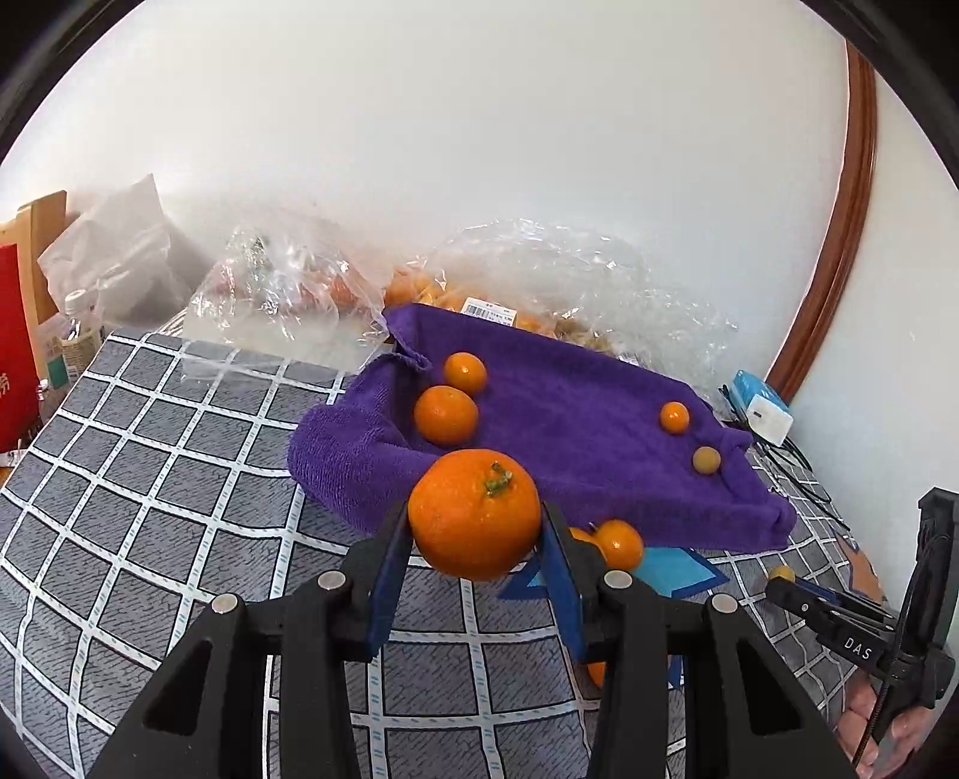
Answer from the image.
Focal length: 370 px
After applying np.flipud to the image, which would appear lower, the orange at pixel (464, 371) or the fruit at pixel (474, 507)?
The orange.
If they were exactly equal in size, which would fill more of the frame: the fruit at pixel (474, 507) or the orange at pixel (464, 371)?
The fruit.
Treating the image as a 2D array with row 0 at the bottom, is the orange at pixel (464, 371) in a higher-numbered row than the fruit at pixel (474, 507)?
Yes.
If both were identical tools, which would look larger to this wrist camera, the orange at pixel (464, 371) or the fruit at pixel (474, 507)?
The fruit.
